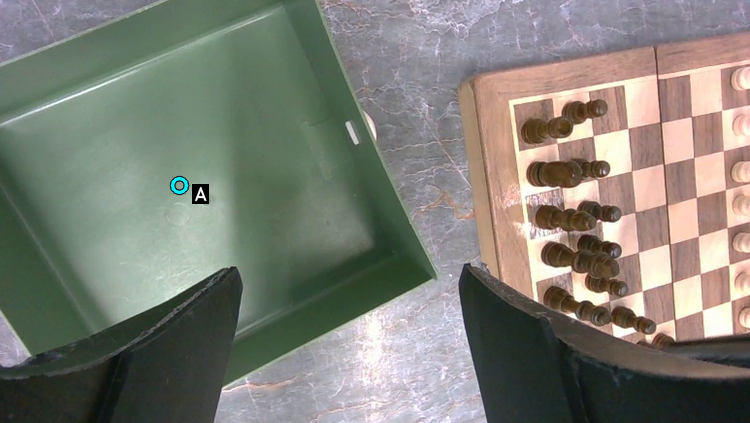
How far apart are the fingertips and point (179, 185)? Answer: Around 6.1 inches, I'd say.
